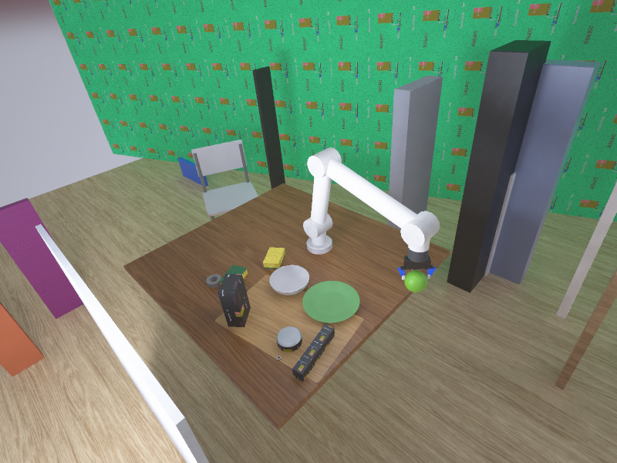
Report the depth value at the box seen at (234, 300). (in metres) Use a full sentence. The box seen at (234, 300) has a depth from the camera of 1.21 metres.
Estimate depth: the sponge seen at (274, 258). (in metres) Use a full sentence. The camera depth at the sponge seen at (274, 258) is 1.55 metres.
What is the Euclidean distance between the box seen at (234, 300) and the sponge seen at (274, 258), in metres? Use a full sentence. A straight line from the box seen at (234, 300) to the sponge seen at (274, 258) would be 0.37 metres long.
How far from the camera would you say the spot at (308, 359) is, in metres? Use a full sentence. From the viewpoint of this photo, the spot at (308, 359) is 1.11 metres away.
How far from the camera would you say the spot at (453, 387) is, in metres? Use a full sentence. Measured from the camera, the spot at (453, 387) is 1.95 metres away.
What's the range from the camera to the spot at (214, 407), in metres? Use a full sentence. The spot at (214, 407) appears at a camera distance of 1.97 metres.
